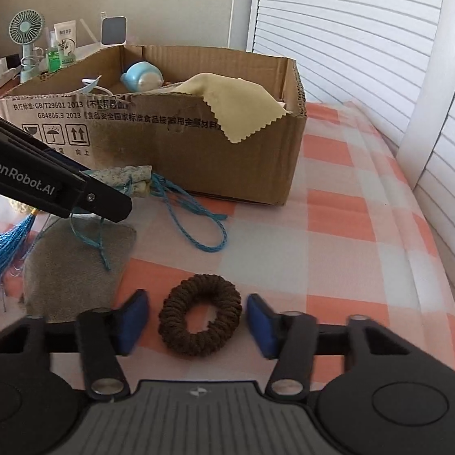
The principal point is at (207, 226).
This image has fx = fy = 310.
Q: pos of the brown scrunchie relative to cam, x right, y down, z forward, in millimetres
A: (7, 33, 161)
